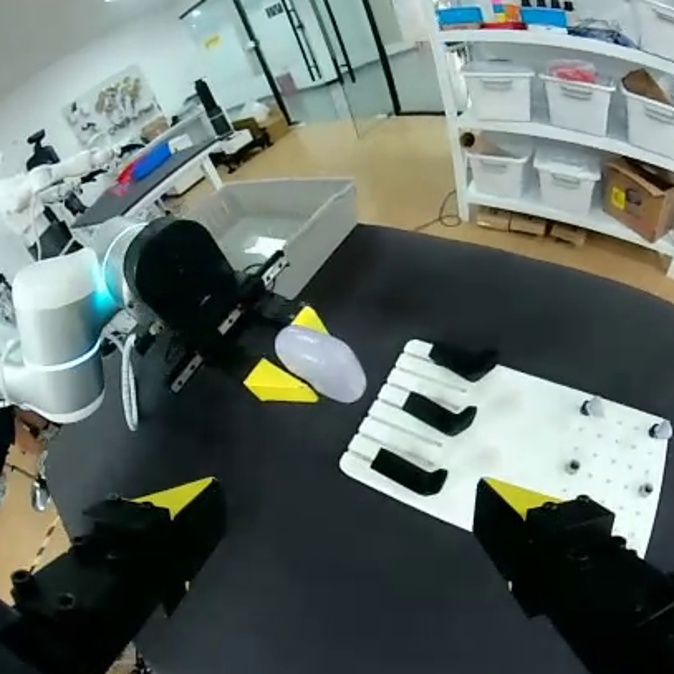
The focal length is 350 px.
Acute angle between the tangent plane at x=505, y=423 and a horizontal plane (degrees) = 0°
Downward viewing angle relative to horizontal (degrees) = 47°
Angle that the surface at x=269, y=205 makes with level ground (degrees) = 72°
